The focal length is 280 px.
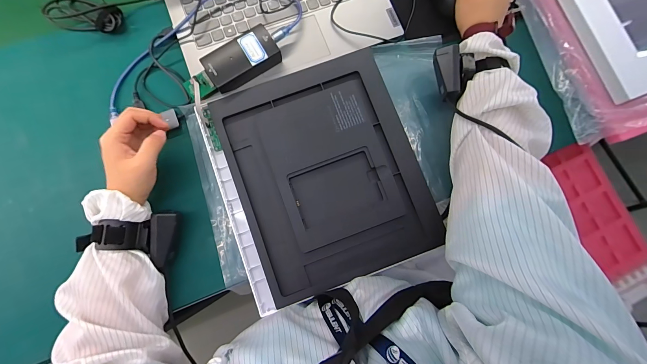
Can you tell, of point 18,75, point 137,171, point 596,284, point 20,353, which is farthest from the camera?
point 18,75

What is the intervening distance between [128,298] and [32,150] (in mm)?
272

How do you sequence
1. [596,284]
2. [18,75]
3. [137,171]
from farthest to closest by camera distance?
1. [18,75]
2. [137,171]
3. [596,284]

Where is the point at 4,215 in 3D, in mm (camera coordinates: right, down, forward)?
(-451, 47, 400)

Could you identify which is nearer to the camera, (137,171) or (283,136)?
(137,171)

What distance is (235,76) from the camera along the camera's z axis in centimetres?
39.5

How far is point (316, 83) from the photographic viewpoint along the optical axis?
0.41 m

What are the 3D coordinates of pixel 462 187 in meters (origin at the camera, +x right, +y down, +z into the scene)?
(0.156, 0.006, 0.319)

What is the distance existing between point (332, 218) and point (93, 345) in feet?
1.00

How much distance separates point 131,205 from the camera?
13.17 inches

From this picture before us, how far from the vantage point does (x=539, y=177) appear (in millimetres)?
281

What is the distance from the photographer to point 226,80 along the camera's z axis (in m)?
0.39

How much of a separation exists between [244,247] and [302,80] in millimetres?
252

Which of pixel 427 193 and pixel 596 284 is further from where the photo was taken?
pixel 427 193

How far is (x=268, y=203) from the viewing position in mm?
397

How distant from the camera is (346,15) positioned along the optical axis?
1.449 feet

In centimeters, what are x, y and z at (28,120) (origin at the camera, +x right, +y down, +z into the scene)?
(-42.9, -8.9, 41.2)

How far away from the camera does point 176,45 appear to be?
42.4 cm

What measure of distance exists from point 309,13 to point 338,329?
44.1 centimetres

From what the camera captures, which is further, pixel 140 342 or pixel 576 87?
pixel 576 87

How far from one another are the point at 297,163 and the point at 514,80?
0.28 metres

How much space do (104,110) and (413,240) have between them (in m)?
0.48

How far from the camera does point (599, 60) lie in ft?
1.29
